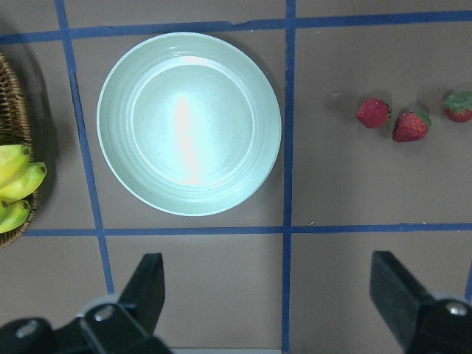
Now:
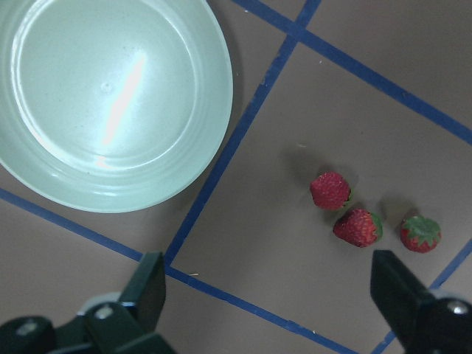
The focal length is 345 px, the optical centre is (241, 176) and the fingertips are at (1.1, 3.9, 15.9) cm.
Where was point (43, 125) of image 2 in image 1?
[168, 174]
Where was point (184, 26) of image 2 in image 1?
[218, 64]
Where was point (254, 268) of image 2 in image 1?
[351, 197]
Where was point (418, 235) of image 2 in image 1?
[458, 107]
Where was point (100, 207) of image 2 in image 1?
[227, 205]
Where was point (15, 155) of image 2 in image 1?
[162, 200]
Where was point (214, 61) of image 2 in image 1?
[249, 73]
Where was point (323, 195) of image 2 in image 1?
[369, 118]
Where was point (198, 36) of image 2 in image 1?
[230, 65]
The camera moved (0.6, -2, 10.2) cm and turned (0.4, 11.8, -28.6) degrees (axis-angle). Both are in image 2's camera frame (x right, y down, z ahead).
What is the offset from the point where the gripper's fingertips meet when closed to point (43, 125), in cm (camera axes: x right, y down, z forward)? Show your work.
Same point in image 1: (168, 174)
Lens distortion: small
Corrected for the turn = (168, 174) rotated by (-0.4, -11.8, 28.6) degrees = (103, 121)
Shift in x = 103 − 43 = 60 px
Pixels from centre = 103 − 241 = -138 px
Depth = (focal length × move right − pixels from centre × move ahead) ÷ shift = (345 × 0.6 − (-138) × 10.2) ÷ 60 = (207 − (-1407.6)) ÷ 60 = 1614.6 ÷ 60 = 26.9 cm
Right of the camera = (x − centre x) × depth ÷ focal length = (43 − 241) × 26.9 ÷ 345 = -15.4 cm
Down from the camera = (y − centre y) × depth ÷ focal length = (125 − 176) × 26.9 ÷ 345 = -4.0 cm
From the fingertips = (right, down, depth) − fingertips = (-15.4, -4.0, 26.9) − (1.1, 3.9, 15.9) = (-16.5, -7.9, 11.0) cm
Would closing now pinch that exact spot? no
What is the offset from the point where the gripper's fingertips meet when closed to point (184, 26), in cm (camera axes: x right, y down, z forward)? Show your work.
Same point in image 1: (218, 64)
Lens distortion: small
Corrected for the turn = (218, 64) rotated by (-0.4, -11.8, 28.6) degrees = (206, 50)
Shift in y = 50 − 26 = 24 px
Pixels from centre = 50 − 176 = -126 px
Depth = (focal length × move down − pixels from centre × move ahead) ÷ shift = (345 × (-2) − (-126) × 10.2) ÷ 24 = (-690 − (-1285.2)) ÷ 24 = 595.2 ÷ 24 = 24.8 cm
Right of the camera = (x − centre x) × depth ÷ focal length = (184 − 241) × 24.8 ÷ 345 = -4.1 cm
Down from the camera = (y − centre y) × depth ÷ focal length = (26 − 176) × 24.8 ÷ 345 = -10.8 cm
From the fingertips = (right, down, depth) − fingertips = (-4.1, -10.8, 24.8) − (1.1, 3.9, 15.9) = (-5.2, -14.7, 8.9) cm
Would closing now pinch that exact spot? no
